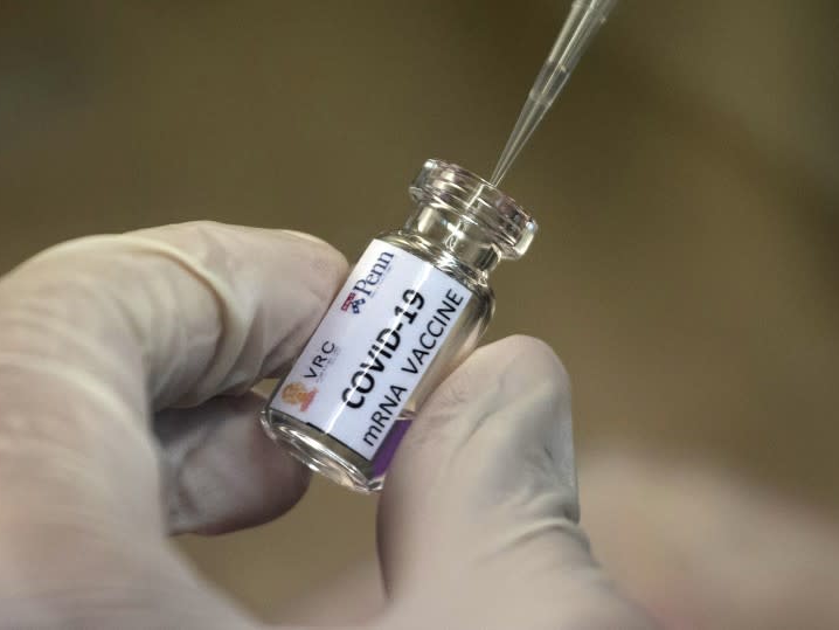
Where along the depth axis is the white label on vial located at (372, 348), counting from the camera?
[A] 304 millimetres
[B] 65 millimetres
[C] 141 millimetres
[C] 141 millimetres
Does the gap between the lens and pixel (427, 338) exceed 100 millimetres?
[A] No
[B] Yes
[B] Yes
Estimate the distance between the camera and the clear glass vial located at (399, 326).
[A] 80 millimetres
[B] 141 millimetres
[B] 141 millimetres
